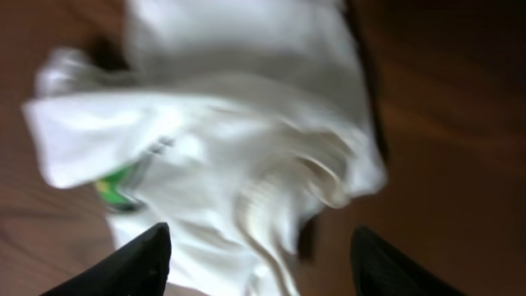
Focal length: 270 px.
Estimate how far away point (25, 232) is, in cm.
27.3
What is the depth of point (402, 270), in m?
0.063
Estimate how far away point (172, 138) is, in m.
0.191
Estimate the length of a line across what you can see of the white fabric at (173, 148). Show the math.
True size ≈ 26.2 cm
Edges: (38, 148), (376, 148)
Apparent size = 376 − 38 = 338 px
